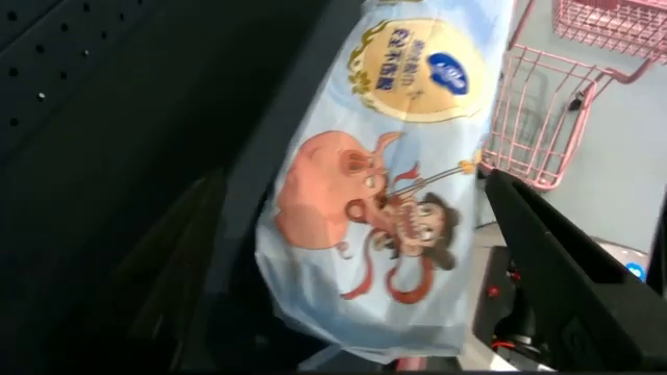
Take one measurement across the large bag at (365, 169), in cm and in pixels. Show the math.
Physical size ≈ 7.0 cm
Edges: (286, 158), (474, 185)
Size in pixels = √((474 - 286)² + (185 - 158)²) = 190 px
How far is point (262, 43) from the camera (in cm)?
31.4
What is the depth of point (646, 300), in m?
0.074
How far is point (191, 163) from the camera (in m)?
0.259
